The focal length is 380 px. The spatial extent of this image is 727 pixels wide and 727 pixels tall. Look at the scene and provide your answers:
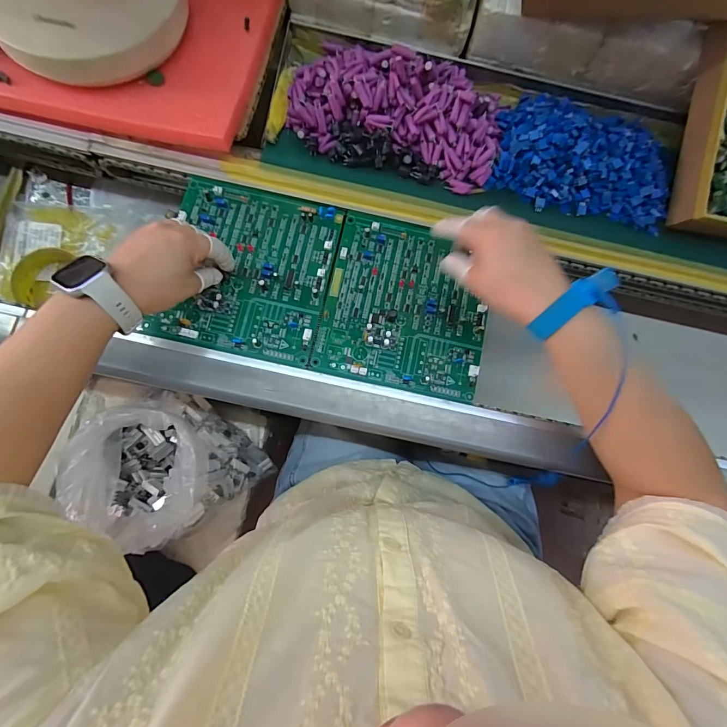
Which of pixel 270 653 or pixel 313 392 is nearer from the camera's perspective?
pixel 270 653

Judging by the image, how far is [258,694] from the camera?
0.657ft

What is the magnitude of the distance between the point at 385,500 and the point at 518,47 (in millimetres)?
562

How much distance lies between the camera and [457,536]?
1.014 ft

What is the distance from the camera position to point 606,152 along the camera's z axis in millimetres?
429

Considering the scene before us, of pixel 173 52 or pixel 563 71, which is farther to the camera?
pixel 563 71

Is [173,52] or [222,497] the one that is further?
[222,497]

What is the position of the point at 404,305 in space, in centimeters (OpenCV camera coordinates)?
(4.6, -6.4, 42.4)

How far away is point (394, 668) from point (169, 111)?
1.720 feet

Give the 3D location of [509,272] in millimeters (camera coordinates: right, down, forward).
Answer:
(119, -74, 312)

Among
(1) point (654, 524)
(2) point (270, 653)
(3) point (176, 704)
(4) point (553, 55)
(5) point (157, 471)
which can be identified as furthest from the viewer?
(5) point (157, 471)

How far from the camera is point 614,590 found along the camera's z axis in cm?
26.4

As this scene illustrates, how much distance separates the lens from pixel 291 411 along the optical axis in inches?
15.61

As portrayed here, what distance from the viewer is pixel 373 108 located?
422 mm

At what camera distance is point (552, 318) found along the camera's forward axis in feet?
1.01

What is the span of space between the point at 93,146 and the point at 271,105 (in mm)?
206

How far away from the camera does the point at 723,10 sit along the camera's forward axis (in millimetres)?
361

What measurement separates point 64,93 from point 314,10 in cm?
30.2

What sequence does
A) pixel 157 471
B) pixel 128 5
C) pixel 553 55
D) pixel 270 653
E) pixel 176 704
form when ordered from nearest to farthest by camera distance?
1. pixel 176 704
2. pixel 270 653
3. pixel 128 5
4. pixel 553 55
5. pixel 157 471

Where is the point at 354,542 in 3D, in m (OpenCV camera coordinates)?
(-0.007, 0.140, 0.298)

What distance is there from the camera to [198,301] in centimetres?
40.3

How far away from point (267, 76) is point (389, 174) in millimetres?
184

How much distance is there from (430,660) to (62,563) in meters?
0.23
